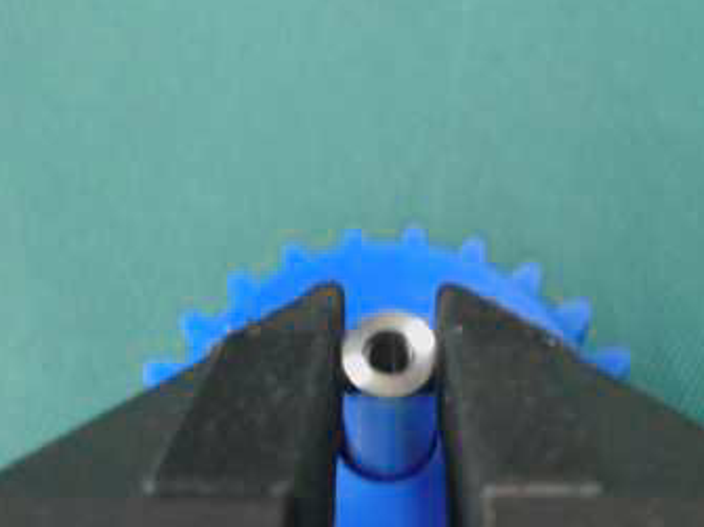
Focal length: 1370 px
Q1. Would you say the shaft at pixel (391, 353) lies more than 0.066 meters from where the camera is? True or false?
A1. True

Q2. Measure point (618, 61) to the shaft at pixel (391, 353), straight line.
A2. 0.132 meters

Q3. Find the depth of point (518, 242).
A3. 0.244 meters

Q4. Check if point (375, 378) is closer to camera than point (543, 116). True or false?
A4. True

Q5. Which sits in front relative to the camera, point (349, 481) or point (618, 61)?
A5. Point (349, 481)

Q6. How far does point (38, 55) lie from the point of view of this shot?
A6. 0.269 meters

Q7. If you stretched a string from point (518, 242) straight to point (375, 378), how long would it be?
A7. 0.108 meters

